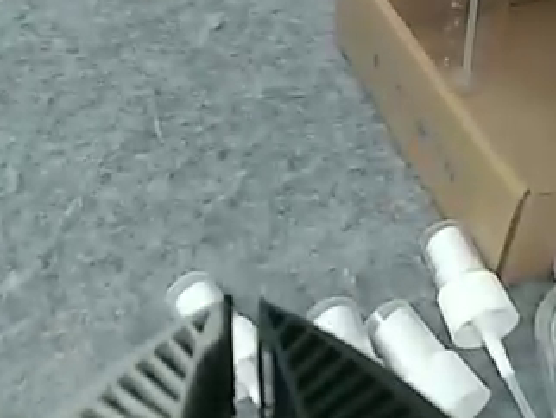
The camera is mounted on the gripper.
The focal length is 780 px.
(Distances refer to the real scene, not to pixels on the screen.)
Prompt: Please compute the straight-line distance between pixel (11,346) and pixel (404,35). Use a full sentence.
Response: Pixel (11,346) and pixel (404,35) are 19.4 centimetres apart.

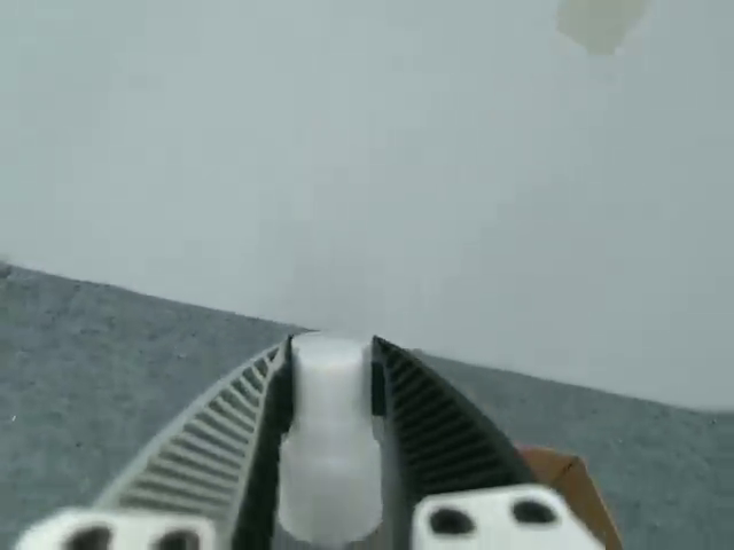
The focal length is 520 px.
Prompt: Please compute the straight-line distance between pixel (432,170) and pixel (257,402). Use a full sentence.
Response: Pixel (432,170) and pixel (257,402) are 43.2 centimetres apart.

